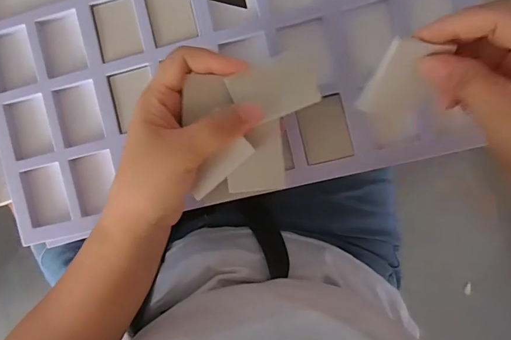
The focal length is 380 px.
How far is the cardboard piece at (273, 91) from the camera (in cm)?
25.3
